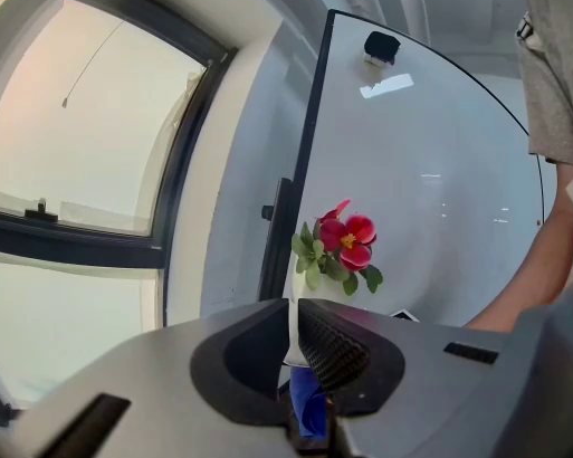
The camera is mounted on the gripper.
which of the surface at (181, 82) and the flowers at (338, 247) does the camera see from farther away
Farther: the surface at (181, 82)

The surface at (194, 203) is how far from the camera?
About 43.6cm from the camera.

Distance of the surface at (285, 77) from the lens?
Roughly 42.0cm from the viewpoint.

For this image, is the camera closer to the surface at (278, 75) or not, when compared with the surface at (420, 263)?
no

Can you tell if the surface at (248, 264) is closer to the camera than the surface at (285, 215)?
no

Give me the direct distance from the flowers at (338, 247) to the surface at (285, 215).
~11.7cm

